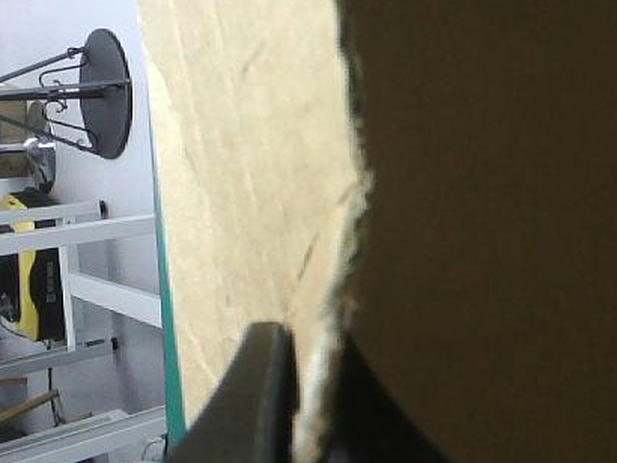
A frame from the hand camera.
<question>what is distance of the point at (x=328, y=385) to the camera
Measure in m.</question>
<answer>About 0.095 meters</answer>
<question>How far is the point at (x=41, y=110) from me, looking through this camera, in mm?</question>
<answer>About 3434 millimeters</answer>
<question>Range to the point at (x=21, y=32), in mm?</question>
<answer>About 3712 millimeters</answer>
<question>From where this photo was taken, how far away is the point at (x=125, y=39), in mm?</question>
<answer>About 2837 millimeters</answer>
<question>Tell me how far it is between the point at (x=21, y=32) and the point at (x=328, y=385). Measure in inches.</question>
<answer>About 158.9 inches</answer>
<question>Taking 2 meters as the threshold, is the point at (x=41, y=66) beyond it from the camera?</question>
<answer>Yes</answer>
